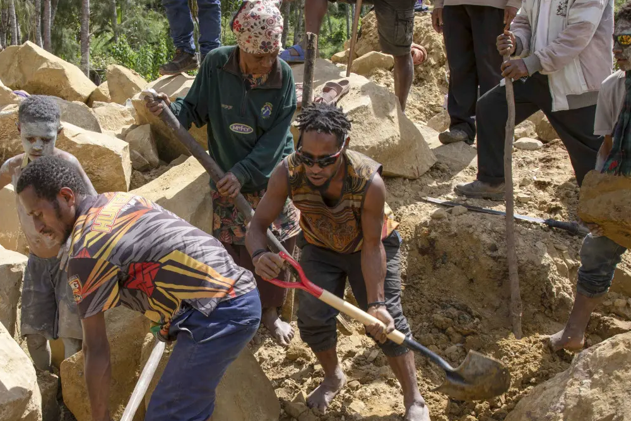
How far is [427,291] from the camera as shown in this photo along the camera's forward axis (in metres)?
4.72

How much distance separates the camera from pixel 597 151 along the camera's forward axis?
4381 millimetres

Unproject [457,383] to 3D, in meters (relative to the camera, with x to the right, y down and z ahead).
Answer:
(0.71, 0.87, 3.41)

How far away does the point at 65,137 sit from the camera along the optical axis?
5073 millimetres

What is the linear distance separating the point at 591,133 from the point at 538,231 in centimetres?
85

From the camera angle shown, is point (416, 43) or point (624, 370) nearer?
point (624, 370)

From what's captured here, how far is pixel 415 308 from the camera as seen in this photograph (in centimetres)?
464

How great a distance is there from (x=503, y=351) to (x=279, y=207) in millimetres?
1762

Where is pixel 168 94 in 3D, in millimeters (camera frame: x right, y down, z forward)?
(-1253, -993, 5841)

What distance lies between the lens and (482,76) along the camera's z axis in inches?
208

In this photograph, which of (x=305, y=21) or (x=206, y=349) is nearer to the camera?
(x=206, y=349)

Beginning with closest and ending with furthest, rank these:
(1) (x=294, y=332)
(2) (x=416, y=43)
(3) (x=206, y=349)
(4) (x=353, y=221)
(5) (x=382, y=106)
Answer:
1. (3) (x=206, y=349)
2. (4) (x=353, y=221)
3. (1) (x=294, y=332)
4. (5) (x=382, y=106)
5. (2) (x=416, y=43)

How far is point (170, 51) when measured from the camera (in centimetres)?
1785

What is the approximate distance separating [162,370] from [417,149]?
2811mm

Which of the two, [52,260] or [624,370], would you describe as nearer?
[624,370]

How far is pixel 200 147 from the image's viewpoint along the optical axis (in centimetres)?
402

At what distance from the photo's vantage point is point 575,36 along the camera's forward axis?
13.3ft

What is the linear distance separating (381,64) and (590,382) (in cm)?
520

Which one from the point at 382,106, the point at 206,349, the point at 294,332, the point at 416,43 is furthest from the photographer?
the point at 416,43

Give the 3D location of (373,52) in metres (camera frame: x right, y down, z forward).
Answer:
(0.66, -1.77, 7.62)

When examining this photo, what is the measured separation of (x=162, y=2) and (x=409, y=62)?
84.8 inches

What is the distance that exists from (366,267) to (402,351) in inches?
20.7

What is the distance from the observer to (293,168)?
3.21m
